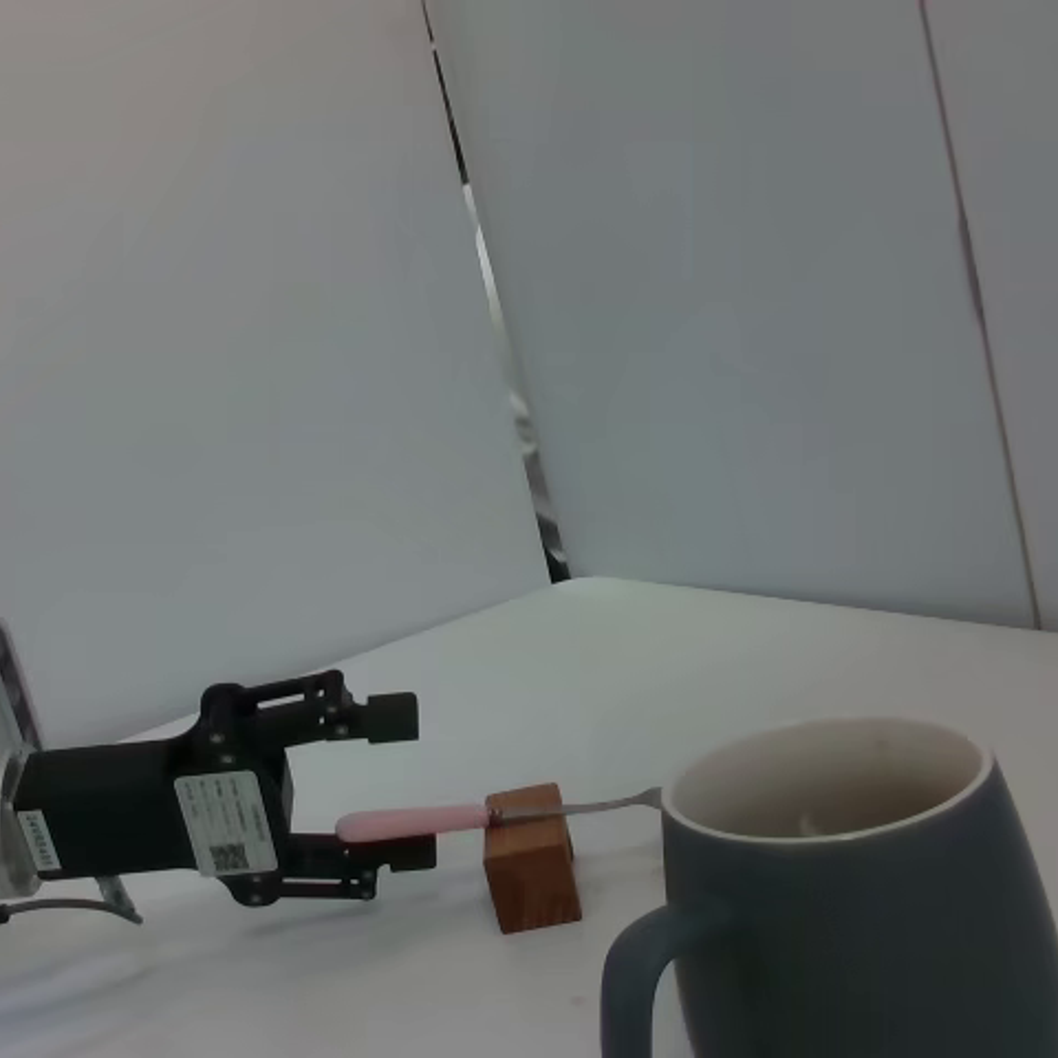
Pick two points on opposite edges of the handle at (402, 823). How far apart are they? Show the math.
Real size ≈ 5.9 cm
Endpoints: (335, 829), (487, 817)
Apparent size = √((487 − 335)² + (829 − 817)²) = 152 px
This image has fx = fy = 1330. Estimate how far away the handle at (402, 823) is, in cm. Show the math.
Depth = focal length × real size ÷ apparent size = 1330 × 5.9 ÷ 152 = 51.6 cm
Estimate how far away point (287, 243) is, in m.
0.931
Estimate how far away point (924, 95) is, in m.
0.625
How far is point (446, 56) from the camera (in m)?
0.963
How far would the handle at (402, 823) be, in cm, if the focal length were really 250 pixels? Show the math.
Depth = focal length × real size ÷ apparent size = 250 × 5.9 ÷ 152 = 9.7 cm
